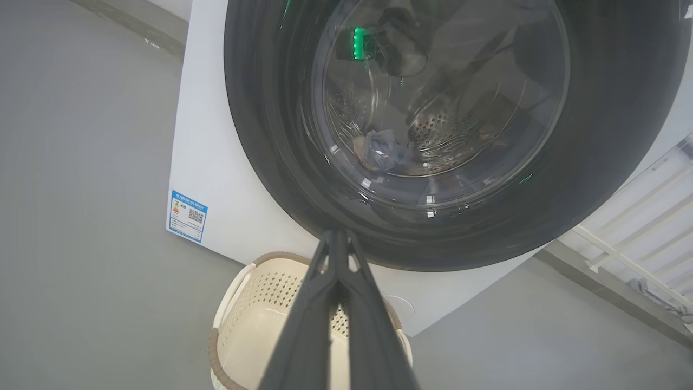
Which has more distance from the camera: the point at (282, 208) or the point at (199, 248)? point at (199, 248)
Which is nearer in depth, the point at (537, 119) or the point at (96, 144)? point at (537, 119)
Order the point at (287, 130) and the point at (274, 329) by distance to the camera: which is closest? point at (287, 130)
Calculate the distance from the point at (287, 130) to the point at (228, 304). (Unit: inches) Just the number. 10.2
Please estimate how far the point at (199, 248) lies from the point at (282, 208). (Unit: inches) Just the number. 10.4
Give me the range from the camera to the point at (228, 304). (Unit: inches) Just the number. 14.7
